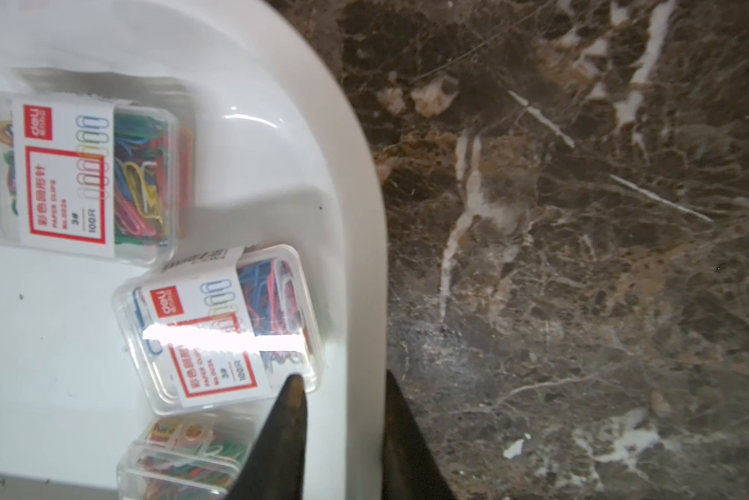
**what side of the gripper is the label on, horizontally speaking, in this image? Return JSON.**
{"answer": "left"}

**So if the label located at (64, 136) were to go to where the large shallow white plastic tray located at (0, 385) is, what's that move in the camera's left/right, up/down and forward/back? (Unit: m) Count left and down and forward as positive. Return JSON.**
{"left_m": 0.075, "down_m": 0.103, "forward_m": 0.053}

